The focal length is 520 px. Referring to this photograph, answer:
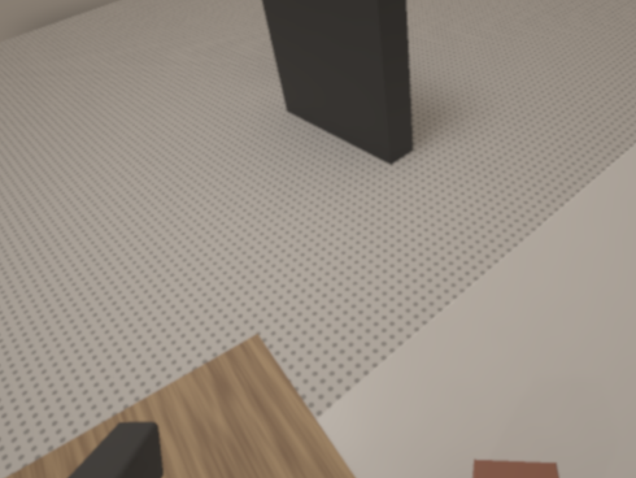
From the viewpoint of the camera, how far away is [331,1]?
1.772 meters

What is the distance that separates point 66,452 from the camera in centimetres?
28.9

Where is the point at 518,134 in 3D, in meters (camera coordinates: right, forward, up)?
(0.790, 2.022, 0.411)

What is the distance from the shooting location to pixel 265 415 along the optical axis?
0.933 feet

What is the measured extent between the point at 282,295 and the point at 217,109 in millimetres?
1301

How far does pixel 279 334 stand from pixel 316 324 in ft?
0.350

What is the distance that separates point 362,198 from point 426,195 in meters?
0.227

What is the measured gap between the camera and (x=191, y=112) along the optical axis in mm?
2583

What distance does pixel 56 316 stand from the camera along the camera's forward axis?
169.6 cm

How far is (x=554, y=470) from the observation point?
20.6 cm

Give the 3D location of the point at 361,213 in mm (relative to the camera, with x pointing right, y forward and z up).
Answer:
(153, 1822, 88)

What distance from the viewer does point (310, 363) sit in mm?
1402

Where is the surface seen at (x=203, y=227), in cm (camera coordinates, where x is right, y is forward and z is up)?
(-40.9, 190.6, 3.9)

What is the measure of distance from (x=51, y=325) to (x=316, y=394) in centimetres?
89.4

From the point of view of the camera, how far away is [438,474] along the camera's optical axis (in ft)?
0.806

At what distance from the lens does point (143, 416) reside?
29.7cm
